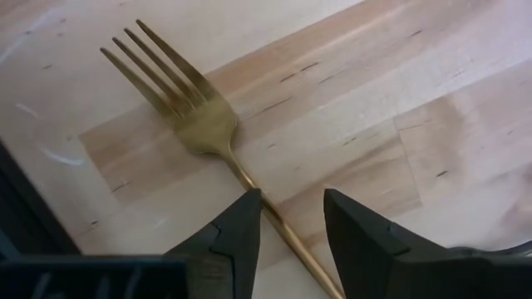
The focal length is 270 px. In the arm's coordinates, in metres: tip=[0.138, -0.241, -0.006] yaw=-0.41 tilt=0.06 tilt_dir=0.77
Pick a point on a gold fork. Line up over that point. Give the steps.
Gold fork: at (194, 108)
Going straight down, the gripper lands at: (291, 191)
Offset right in the image ≈ -0.038 m
Offset up in the image ≈ 0.036 m
Image right, in the arm's axes = (cos(yaw), sin(yaw)) = (cos(-0.41), sin(-0.41)) = (0.917, -0.399)
Image up, in the arm's axes = (-sin(yaw), cos(yaw)) = (0.399, 0.917)
Move = offset right × image right + offset up × image up = -0.038 × (0.917, -0.399) + 0.036 × (0.399, 0.917) = (-0.020, 0.048) m
New position = tip + move = (0.138, -0.241) + (-0.020, 0.048) = (0.118, -0.193) m
Length of the move = √((-0.020)² + 0.048²) = 0.052 m
Lined up already (within 0.02 m)? 0.052 ≥ 0.02, so no
